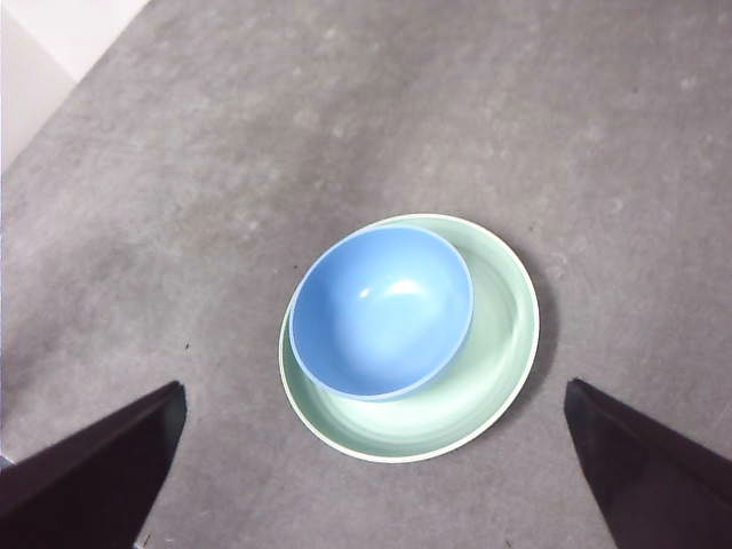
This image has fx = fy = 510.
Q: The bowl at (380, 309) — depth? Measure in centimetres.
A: 42.5
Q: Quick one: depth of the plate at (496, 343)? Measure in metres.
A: 0.381
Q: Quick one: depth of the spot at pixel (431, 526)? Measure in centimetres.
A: 33.4
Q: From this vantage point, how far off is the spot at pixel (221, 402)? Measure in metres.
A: 0.431
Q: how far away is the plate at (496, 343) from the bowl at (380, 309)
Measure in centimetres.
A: 9.9
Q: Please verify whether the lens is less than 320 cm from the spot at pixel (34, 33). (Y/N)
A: Y
